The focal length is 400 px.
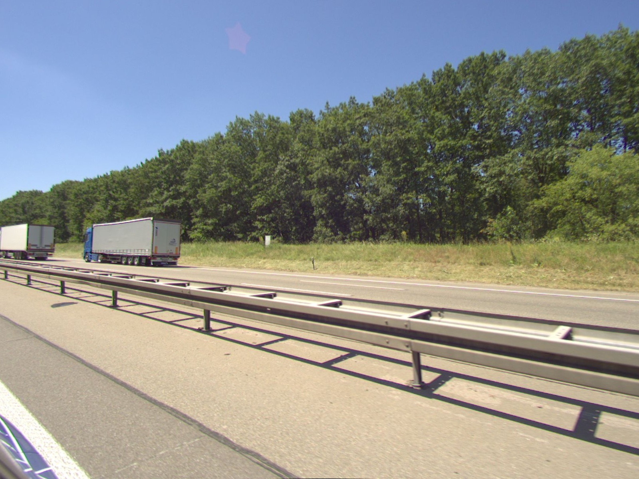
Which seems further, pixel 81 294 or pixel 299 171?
pixel 299 171

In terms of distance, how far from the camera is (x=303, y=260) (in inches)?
1329

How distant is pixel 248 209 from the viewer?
216ft

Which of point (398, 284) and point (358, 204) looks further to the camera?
point (358, 204)

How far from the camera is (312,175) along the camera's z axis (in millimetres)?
54565

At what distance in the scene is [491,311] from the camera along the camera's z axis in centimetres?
1010

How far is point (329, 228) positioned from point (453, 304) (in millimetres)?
39597

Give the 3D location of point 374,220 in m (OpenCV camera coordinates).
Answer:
(6.06, -2.04, 44.22)

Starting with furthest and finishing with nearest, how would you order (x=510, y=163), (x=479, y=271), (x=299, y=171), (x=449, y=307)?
(x=299, y=171) > (x=510, y=163) > (x=479, y=271) > (x=449, y=307)

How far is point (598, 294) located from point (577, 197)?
1347 centimetres

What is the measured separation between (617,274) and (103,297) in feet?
72.2

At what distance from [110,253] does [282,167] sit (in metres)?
23.1

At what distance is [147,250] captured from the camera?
3364 cm

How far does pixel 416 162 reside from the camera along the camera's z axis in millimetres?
41152

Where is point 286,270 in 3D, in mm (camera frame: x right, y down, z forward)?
(-2710, 2474, 32503)

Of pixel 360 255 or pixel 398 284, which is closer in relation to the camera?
pixel 398 284

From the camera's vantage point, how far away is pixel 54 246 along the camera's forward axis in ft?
144

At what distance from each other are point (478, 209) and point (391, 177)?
1066cm

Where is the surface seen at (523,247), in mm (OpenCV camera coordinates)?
(12543, 494, 24300)

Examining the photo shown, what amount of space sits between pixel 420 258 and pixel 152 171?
6326cm

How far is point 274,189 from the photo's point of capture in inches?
2459

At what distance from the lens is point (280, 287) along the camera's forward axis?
16.7 m

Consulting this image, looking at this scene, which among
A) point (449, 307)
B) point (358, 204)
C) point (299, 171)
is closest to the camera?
point (449, 307)
